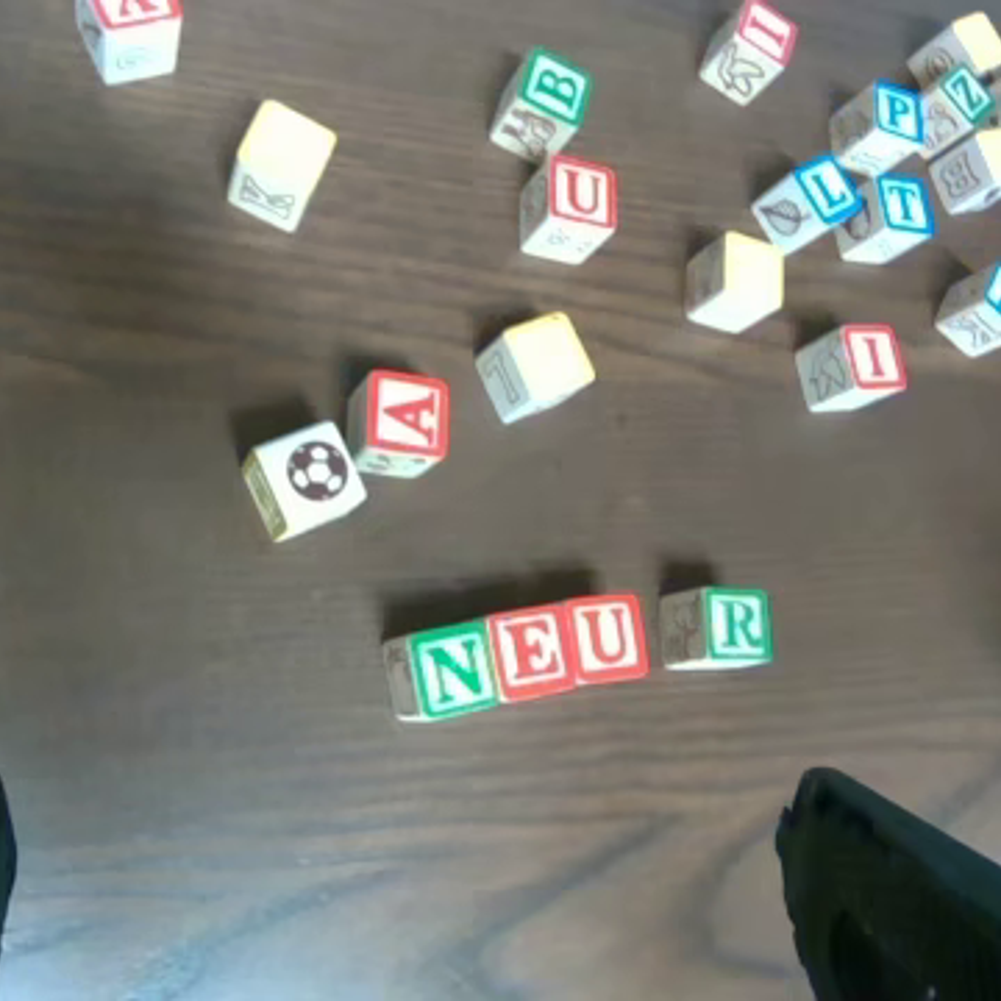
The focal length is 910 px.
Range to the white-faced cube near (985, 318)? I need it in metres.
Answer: Approx. 0.439 metres.
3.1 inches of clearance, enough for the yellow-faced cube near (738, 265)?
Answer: Yep.
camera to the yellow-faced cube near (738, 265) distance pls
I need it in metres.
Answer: Approx. 0.386 metres.
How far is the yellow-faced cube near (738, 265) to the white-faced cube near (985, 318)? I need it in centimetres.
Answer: Approx. 15.3 centimetres.
